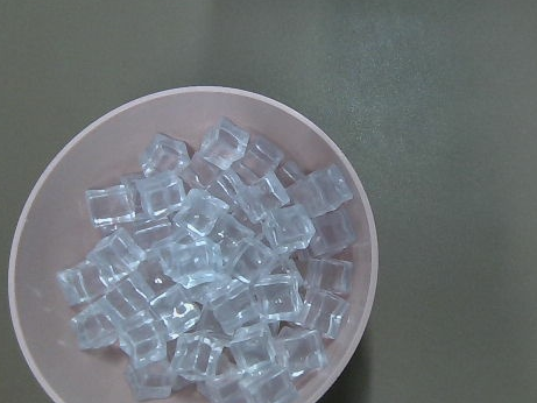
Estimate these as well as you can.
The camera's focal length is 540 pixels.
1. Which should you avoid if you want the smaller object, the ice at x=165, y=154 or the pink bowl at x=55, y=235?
the pink bowl
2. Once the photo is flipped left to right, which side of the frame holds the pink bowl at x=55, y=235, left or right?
right
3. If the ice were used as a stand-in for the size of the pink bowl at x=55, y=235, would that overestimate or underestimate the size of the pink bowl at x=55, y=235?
underestimate
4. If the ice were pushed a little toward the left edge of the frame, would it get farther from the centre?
yes
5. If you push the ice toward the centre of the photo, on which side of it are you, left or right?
left
